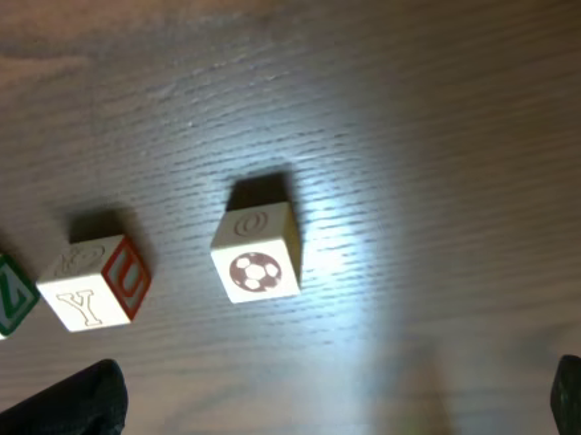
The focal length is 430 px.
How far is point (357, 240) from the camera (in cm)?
20.2
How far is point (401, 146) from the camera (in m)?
0.177
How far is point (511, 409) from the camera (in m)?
0.274
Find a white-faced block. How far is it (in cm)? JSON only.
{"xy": [256, 247], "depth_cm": 16.8}
